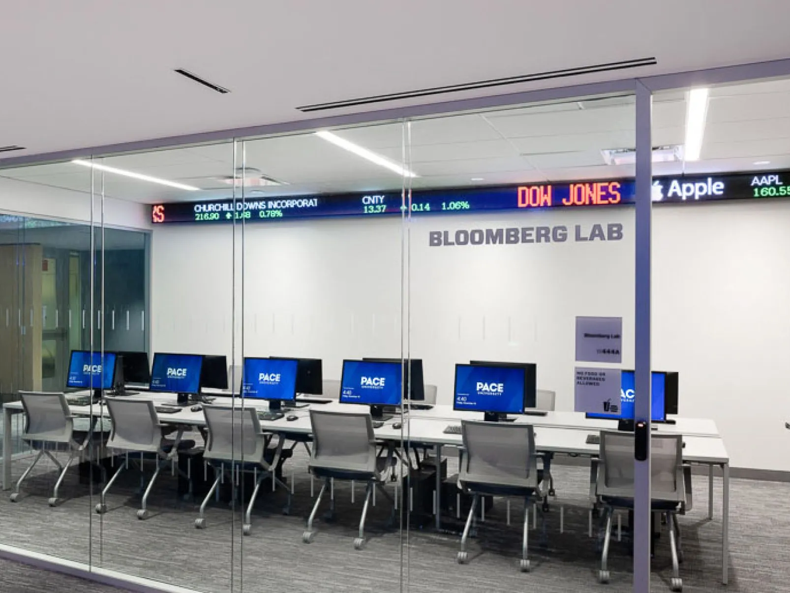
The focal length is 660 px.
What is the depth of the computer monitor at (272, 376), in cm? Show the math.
Endpoints: (242, 379), (296, 379)
Actual size ≈ 32.0 cm
Size in the image = 296 - 242 = 54 px
Distance = focal length × actual size / size in the image = 660 × 32.0 / 54 = 391.1 cm
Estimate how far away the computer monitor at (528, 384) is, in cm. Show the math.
Endpoints: (469, 362), (537, 365)
Actual size ≈ 33.0 cm
Size in the image = √((537 - 469)² + (365 - 362)²) = 68 px
Distance = focal length × actual size / size in the image = 660 × 33.0 / 68 = 320.3 cm
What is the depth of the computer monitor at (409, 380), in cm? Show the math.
Endpoints: (363, 360), (422, 360)
Actual size ≈ 30.3 cm
Size in the image = 422 - 363 = 59 px
Distance = focal length × actual size / size in the image = 660 × 30.3 / 59 = 338.9 cm
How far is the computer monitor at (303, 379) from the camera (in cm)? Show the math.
Endpoints: (269, 357), (321, 359)
Actual size ≈ 29.3 cm
Size in the image = √((321 - 269)² + (359 - 357)²) = 52 px
Distance = focal length × actual size / size in the image = 660 × 29.3 / 52 = 371.9 cm
